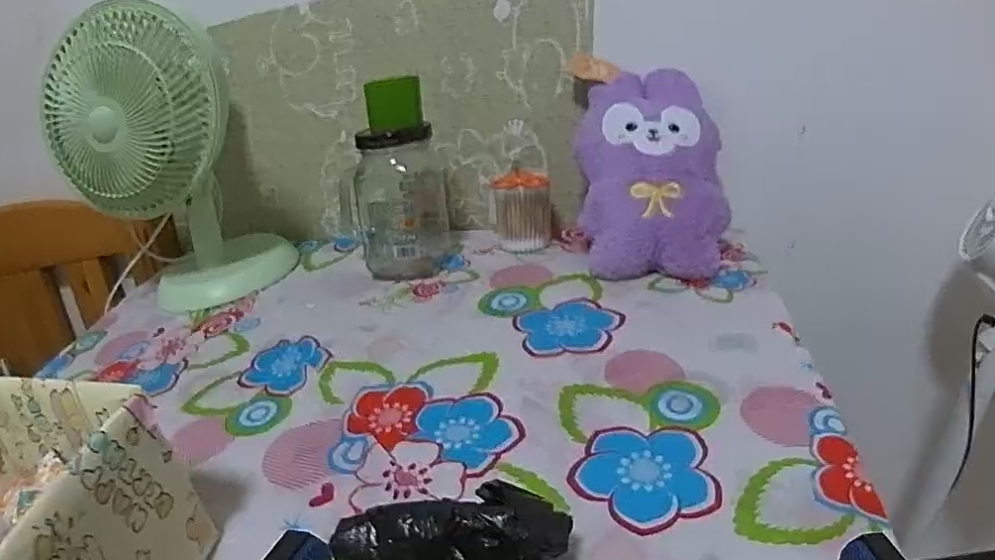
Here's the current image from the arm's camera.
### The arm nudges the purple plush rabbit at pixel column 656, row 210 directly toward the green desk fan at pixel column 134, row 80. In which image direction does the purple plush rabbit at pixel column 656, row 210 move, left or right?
Left.

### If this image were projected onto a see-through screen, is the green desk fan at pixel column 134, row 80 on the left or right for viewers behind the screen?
Right.

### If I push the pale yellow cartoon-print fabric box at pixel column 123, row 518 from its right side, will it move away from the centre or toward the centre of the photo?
Away from the centre.

